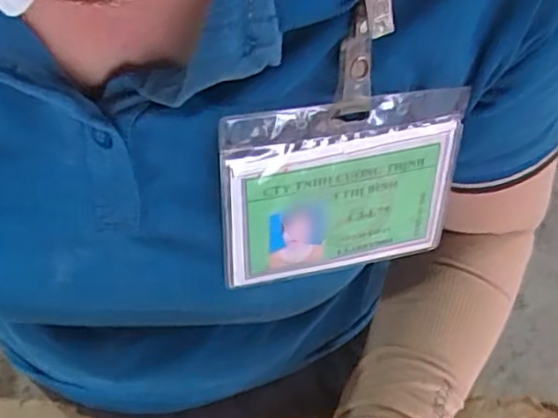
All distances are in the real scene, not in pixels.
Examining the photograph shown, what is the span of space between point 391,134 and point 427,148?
0.066ft

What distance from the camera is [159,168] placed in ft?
0.830

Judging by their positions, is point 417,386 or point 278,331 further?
point 278,331

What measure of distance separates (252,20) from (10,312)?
170 mm

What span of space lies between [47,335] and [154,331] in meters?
0.065

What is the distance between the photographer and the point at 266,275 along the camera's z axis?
0.889 ft

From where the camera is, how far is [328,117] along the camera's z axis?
235 millimetres

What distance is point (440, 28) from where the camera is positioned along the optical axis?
0.224 metres

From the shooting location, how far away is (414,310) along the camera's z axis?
340 mm

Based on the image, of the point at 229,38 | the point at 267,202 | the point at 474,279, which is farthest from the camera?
the point at 474,279

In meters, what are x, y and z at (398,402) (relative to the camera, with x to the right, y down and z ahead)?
(0.055, 0.089, 0.290)

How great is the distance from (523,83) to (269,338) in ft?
0.670

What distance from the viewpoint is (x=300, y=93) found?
0.231 metres

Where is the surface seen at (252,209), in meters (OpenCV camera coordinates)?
(-0.010, 0.000, 0.250)

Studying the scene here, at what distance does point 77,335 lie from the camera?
0.350 metres

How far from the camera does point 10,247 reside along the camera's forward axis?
262 millimetres

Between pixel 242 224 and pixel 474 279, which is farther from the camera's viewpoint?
pixel 474 279

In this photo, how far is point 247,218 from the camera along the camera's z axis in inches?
9.89

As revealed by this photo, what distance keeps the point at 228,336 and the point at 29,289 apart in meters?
0.123

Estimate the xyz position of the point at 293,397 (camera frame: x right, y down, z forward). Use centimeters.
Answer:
(1.1, 14.3, 47.7)

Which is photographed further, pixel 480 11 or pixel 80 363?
pixel 80 363

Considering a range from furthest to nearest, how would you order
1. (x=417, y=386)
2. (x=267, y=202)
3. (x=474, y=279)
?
(x=474, y=279) > (x=417, y=386) > (x=267, y=202)

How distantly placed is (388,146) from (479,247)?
127 mm
